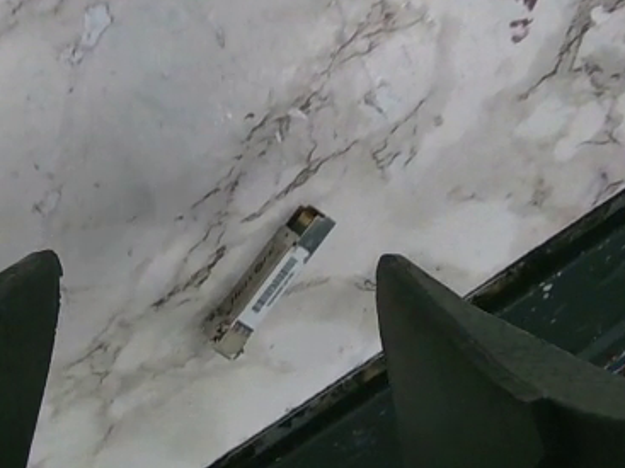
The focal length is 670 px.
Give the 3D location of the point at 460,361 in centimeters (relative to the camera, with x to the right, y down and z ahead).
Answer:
(2.0, 1.7, 9.4)

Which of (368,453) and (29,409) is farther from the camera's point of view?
(368,453)

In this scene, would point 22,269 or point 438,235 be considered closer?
point 22,269

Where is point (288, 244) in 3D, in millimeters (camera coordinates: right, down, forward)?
(-8, 3, 220)

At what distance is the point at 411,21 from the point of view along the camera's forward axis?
0.732ft

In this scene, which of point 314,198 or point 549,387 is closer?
point 549,387

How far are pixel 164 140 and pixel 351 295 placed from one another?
91 mm

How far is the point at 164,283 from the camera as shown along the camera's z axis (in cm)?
21.7

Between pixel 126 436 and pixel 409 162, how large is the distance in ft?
0.45

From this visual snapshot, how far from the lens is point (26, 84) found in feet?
0.59

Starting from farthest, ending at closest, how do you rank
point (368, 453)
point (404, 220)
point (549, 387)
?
point (368, 453) → point (404, 220) → point (549, 387)

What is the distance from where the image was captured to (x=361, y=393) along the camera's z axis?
0.867ft

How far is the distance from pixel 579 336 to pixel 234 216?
0.559 ft

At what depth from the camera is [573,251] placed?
0.944 ft

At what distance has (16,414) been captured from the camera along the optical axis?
0.389 feet

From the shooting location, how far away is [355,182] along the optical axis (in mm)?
233

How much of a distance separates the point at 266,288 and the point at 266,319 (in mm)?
23

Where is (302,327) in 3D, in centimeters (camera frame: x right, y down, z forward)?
(-0.4, 3.3, 24.3)

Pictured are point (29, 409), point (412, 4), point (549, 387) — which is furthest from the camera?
point (412, 4)

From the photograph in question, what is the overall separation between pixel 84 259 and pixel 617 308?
0.751ft

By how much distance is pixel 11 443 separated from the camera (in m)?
0.12

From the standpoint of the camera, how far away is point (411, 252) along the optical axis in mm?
252

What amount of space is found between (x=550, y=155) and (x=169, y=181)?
14.9 centimetres
